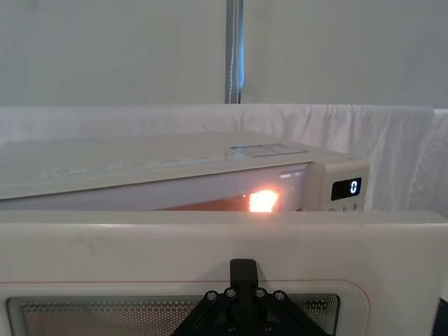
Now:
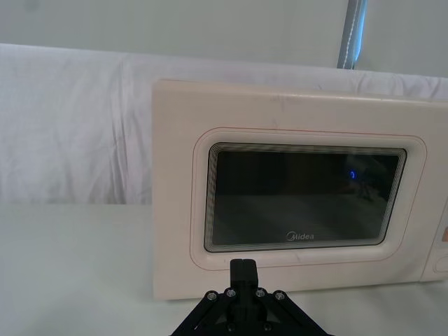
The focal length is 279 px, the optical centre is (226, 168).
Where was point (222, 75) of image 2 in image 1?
[92, 124]
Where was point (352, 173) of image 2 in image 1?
hidden
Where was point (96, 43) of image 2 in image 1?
out of view
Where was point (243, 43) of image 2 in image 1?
[123, 77]
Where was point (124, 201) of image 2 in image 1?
out of view
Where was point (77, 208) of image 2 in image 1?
out of view
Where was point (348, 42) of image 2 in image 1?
[232, 71]
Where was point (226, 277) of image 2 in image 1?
out of view
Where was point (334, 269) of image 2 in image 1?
out of view
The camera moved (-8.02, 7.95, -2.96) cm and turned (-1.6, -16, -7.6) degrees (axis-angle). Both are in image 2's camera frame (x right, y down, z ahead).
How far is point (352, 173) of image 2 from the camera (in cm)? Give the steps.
Match in image 1: hidden, so can't triangulate
Estimated depth ~ 31.0 cm
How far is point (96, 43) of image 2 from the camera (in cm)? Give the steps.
Match in image 1: out of view, so can't triangulate
Estimated depth ~ 76.1 cm
